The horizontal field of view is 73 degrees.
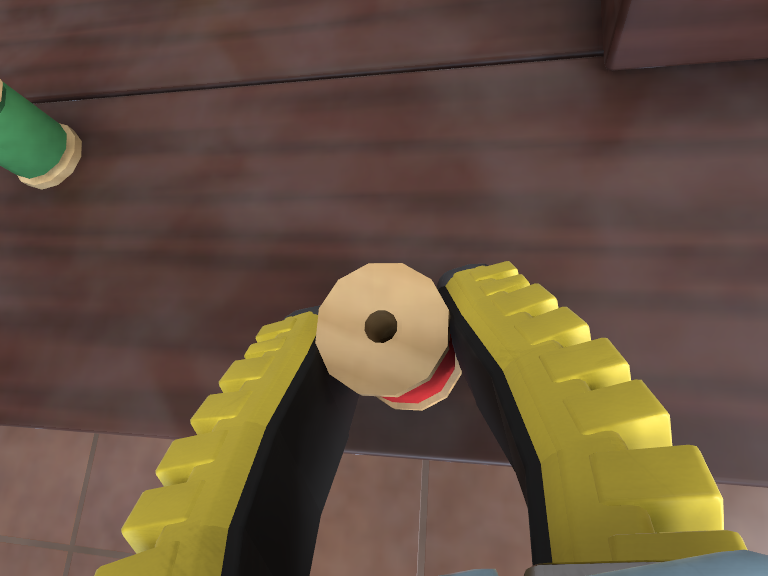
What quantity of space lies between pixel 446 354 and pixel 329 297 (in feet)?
0.104

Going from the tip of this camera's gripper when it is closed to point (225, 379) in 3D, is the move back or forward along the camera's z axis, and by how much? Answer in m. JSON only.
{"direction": "back", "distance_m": 0.023}

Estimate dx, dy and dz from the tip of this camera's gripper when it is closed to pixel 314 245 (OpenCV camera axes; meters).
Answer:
(-0.030, -0.030, 0.055)

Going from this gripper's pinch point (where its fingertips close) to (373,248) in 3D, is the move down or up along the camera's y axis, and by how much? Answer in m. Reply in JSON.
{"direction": "up", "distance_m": 0.029}

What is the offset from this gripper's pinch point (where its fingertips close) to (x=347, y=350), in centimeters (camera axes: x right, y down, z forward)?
(-1.2, 0.0, -2.0)

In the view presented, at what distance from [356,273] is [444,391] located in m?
0.049

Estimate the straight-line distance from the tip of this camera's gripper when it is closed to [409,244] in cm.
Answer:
5.6

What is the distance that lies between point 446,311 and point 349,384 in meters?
0.027

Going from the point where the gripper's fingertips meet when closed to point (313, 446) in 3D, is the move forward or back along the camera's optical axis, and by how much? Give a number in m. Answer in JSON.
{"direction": "back", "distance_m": 0.027}

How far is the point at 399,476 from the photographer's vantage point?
90.8 centimetres

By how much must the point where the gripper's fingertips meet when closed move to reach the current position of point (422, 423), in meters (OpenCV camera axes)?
(0.009, 0.029, 0.027)

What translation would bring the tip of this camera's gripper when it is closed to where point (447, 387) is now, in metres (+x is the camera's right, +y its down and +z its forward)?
(0.015, 0.015, 0.011)

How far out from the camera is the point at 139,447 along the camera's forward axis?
1026 mm

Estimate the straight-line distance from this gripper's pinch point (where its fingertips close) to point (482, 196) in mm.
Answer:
74

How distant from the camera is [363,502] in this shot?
0.908 m

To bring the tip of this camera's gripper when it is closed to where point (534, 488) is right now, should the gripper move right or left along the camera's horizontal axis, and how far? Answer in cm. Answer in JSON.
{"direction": "right", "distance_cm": 1.7}

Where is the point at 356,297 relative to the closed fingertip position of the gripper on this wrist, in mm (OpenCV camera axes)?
(-10, -12, -17)

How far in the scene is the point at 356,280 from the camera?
124 mm

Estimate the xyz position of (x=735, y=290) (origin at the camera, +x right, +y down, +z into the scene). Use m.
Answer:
(0.108, 0.001, 0.159)

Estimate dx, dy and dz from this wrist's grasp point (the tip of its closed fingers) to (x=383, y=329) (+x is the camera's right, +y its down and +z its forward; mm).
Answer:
(-4, -4, -5)
